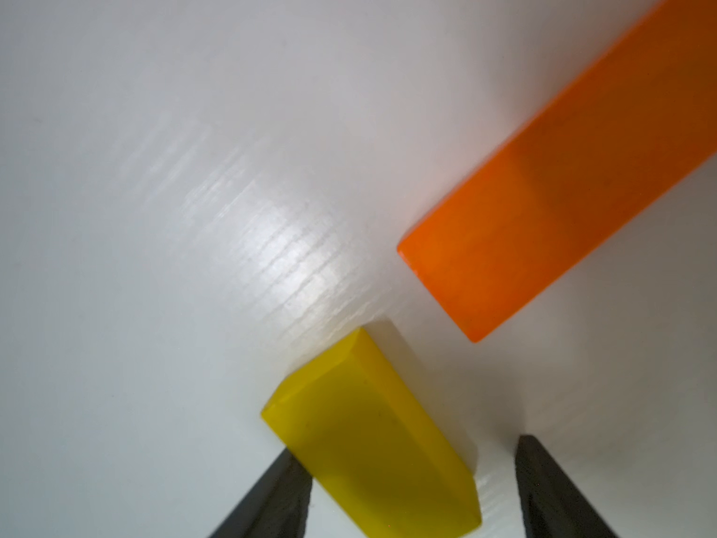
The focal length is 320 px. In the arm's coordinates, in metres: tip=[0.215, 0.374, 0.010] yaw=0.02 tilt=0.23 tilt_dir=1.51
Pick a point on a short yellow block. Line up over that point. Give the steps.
Short yellow block: pixel (345, 413)
Spot straight below the gripper: (408, 461)
Gap right in the image ≈ -0.015 m
Gap up in the image ≈ 0.025 m
Image right, in the arm's axes = (cos(yaw), sin(yaw)) = (cos(0.02), sin(0.02)) = (1.000, 0.020)
Image up, in the arm's axes = (-sin(yaw), cos(yaw)) = (-0.020, 1.000)
Move = gap right × image right + gap up × image up = -0.015 × (1.000, 0.020) + 0.025 × (-0.020, 1.000) = (-0.015, 0.025) m
New position = tip + move = (0.215, 0.374) + (-0.015, 0.025) = (0.200, 0.399) m
Length of the move = √((-0.015)² + 0.025²) = 0.029 m
Already lined up (within 0.02 m)? 0.029 ≥ 0.02, so no
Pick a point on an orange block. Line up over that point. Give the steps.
Orange block: pixel (709, 62)
Spot straight below the gripper: (408, 461)
Gap right in the image ≈ 0.056 m
Gap up in the image ≈ 0.096 m
Image right, in the arm's axes = (cos(yaw), sin(yaw)) = (cos(0.02), sin(0.02)) = (1.000, 0.020)
Image up, in the arm's axes = (-sin(yaw), cos(yaw)) = (-0.020, 1.000)
Move = gap right × image right + gap up × image up = 0.056 × (1.000, 0.020) + 0.096 × (-0.020, 1.000) = (0.054, 0.097) m
New position = tip + move = (0.215, 0.374) + (0.054, 0.097) = (0.269, 0.471) m
Length of the move = √(0.054² + 0.097²) = 0.111 m
Already lined up (within 0.02 m)? 0.111 ≥ 0.02, so no
